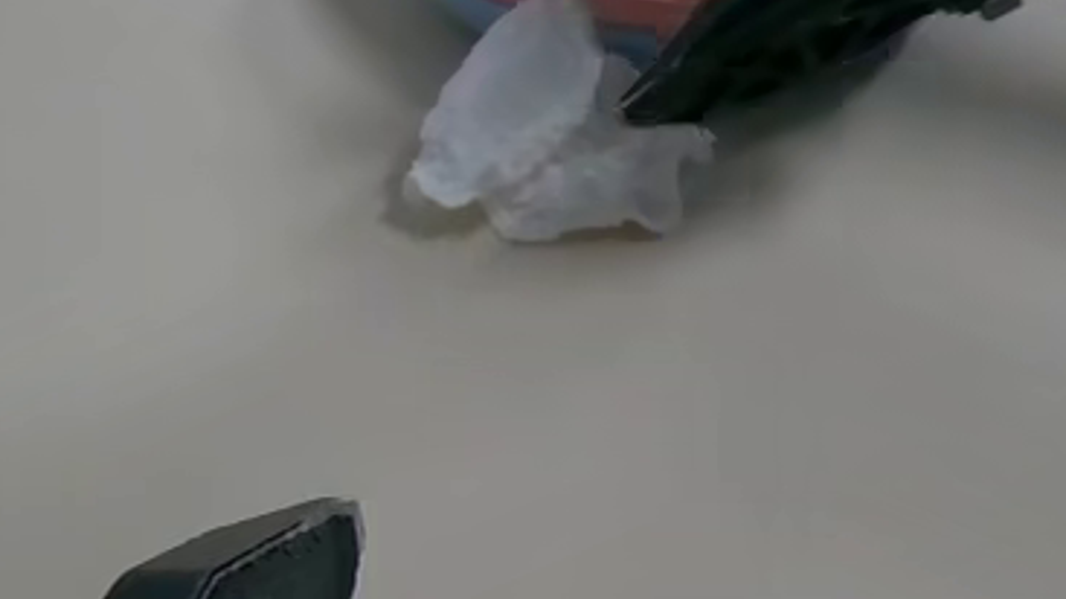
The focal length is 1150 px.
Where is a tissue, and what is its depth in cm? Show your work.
Pixel: (524, 141)
Endpoints: (463, 68), (619, 224)
Size in pixels = sqrt((619 - 463)^2 + (224 - 68)^2) = 221 px
True size ≈ 5.5 cm
Depth = focal length * true size / size in pixels = 1150 * 5.5 / 221 = 28.6 cm
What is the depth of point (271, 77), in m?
0.335
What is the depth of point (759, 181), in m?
0.301
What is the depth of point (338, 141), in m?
0.313
